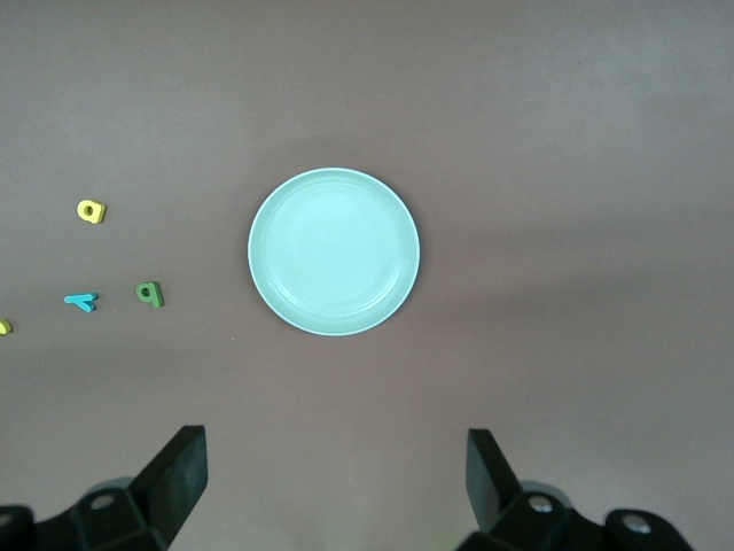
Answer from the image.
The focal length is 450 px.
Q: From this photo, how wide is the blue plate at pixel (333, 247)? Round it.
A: I'd say 20 centimetres.
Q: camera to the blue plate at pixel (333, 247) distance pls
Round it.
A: 53 centimetres from the camera.
